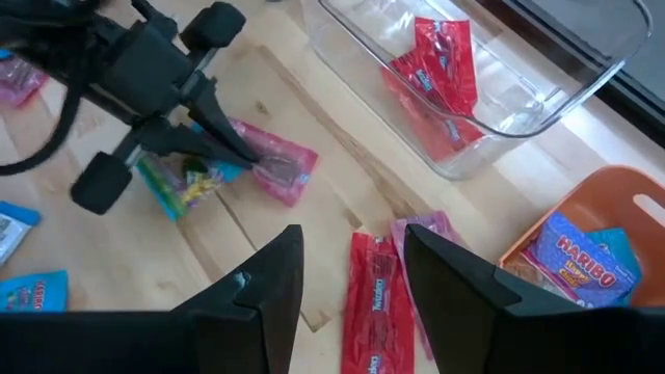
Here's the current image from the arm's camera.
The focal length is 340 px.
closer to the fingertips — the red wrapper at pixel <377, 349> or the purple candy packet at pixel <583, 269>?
The red wrapper
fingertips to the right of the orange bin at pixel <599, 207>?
No
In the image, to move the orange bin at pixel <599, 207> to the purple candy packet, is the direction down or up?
Down
